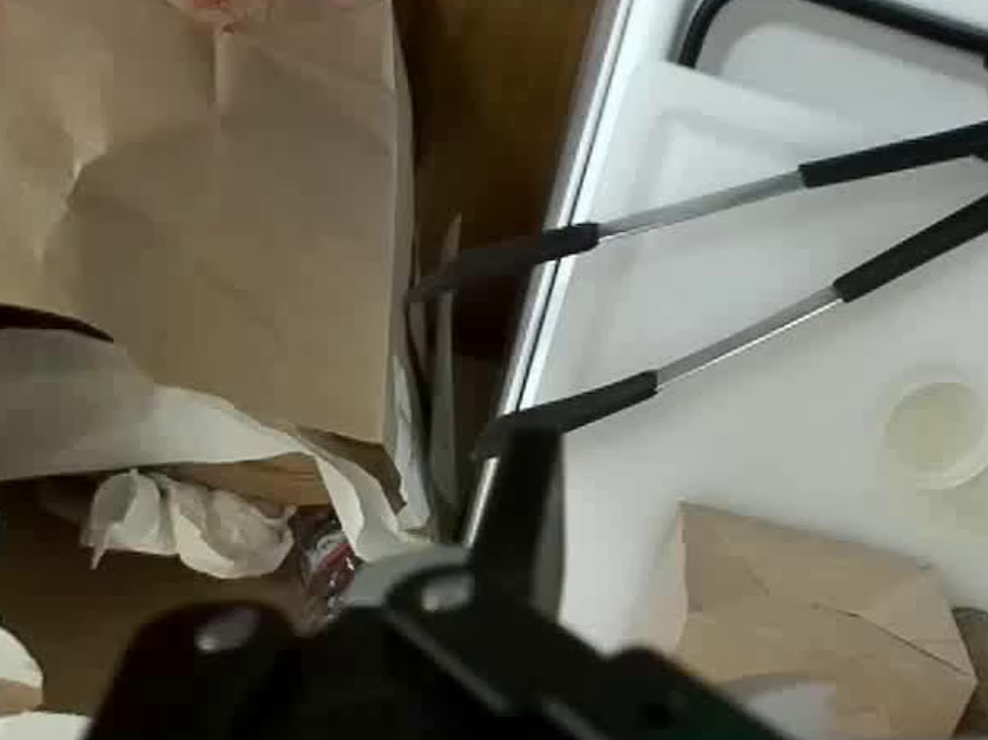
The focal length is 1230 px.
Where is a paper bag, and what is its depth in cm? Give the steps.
Location: (778, 603)
Endpoints: (649, 586), (973, 679)
Span in pixels = sqrt((973 - 649)^2 + (679 - 586)^2) = 337 px
Actual span ≈ 12.0 cm
Depth = focal length * actual span / span in pixels = 1230 * 12.0 / 337 = 43.8 cm
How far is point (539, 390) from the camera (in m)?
0.466
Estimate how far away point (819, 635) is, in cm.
42.7
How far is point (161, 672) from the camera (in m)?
0.102
